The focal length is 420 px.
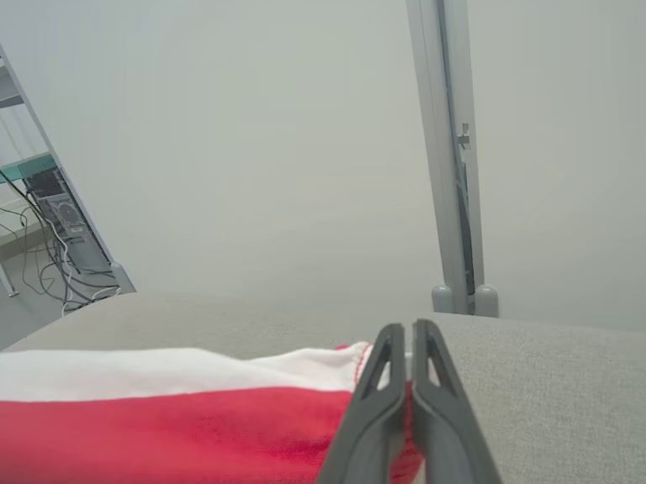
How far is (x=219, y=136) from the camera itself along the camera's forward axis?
823 mm

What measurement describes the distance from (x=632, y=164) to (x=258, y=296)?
76.0cm

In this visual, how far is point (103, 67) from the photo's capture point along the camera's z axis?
910mm

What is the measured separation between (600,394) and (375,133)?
490 mm

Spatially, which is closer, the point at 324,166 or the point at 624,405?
the point at 624,405

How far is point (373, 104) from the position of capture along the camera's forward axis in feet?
2.052

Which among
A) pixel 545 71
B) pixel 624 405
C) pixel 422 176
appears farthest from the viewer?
pixel 422 176

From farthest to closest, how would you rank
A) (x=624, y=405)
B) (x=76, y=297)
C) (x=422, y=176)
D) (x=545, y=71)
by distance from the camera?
(x=76, y=297)
(x=422, y=176)
(x=545, y=71)
(x=624, y=405)

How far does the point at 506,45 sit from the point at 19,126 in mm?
1697

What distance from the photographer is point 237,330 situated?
0.460m

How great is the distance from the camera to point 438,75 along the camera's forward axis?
562 millimetres

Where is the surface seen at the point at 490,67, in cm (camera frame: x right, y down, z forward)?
(21.1, -22.1, 52.2)

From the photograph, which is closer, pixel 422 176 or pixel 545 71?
pixel 545 71

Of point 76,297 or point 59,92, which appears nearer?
point 59,92

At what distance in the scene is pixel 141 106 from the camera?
903mm

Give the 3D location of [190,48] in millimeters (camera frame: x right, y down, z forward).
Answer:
(-209, -313, 771)

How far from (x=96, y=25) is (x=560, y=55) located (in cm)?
79.7

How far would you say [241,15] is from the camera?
688 millimetres

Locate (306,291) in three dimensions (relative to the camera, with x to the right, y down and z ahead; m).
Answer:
(-0.033, 0.105, 0.878)

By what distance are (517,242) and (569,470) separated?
1.438ft

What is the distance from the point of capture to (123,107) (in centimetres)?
93.4

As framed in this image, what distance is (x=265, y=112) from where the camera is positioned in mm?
741

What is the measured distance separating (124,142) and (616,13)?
0.916 meters
